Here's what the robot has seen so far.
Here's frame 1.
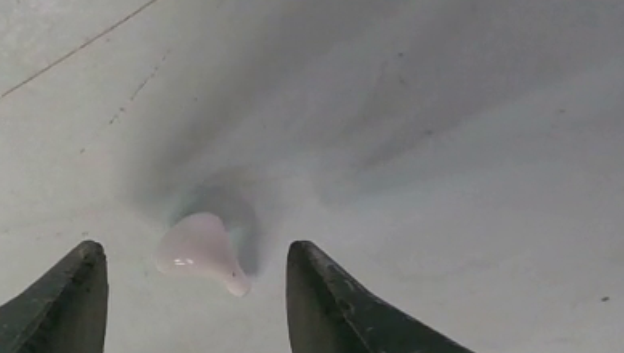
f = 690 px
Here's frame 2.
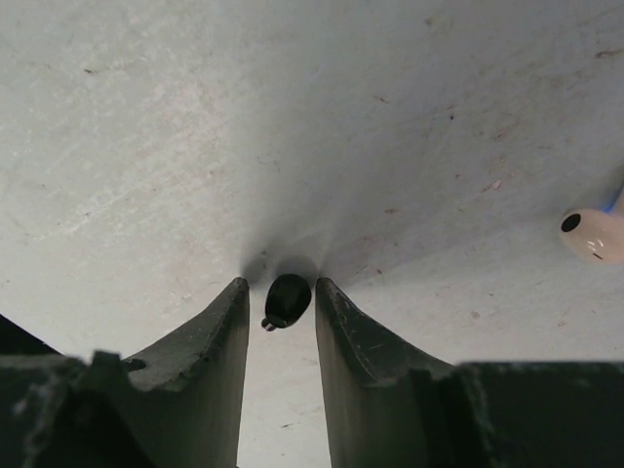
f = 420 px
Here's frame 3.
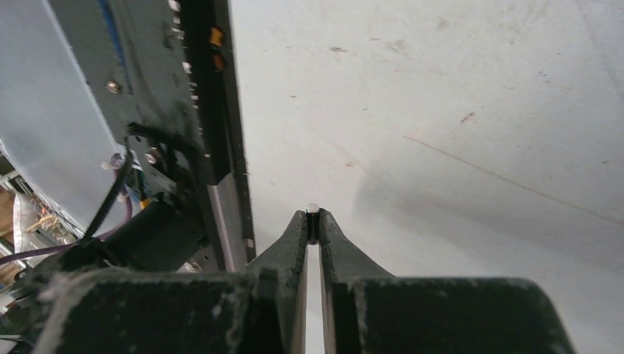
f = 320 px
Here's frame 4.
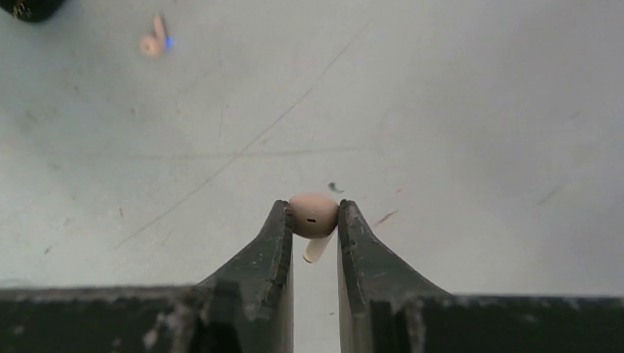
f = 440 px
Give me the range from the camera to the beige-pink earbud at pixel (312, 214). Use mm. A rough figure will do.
138
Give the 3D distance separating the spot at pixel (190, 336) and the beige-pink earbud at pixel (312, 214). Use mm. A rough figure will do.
101
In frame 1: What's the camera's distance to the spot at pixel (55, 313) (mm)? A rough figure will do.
96
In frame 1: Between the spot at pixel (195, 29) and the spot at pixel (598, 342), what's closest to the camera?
spot at pixel (195, 29)
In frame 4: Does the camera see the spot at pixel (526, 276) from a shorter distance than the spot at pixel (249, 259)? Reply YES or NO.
NO
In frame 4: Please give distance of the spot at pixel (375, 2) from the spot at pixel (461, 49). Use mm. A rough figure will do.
78
